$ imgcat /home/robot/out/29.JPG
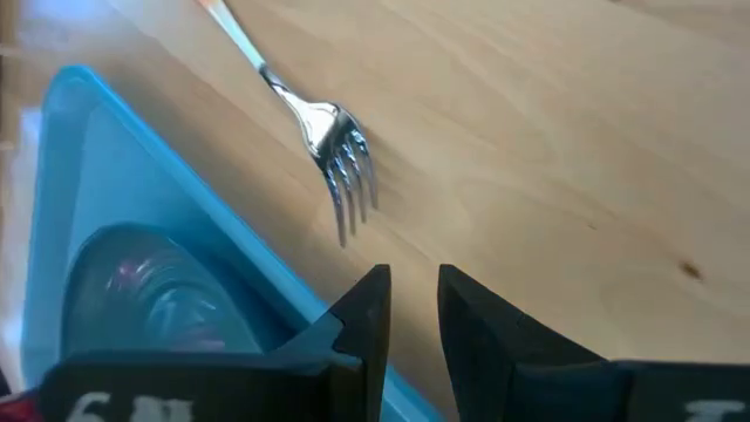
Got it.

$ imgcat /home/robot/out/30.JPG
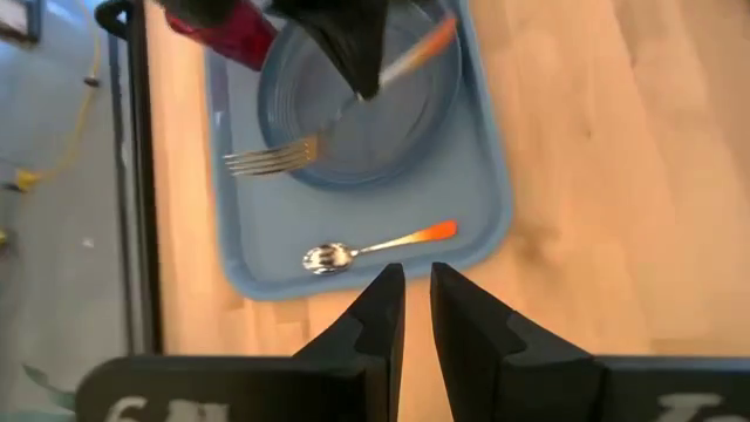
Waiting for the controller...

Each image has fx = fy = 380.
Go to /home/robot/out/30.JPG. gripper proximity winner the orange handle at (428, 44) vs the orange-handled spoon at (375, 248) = orange-handled spoon
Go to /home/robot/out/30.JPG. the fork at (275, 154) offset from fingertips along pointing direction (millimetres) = 358
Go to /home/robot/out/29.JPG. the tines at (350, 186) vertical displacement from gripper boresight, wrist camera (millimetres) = 14 up
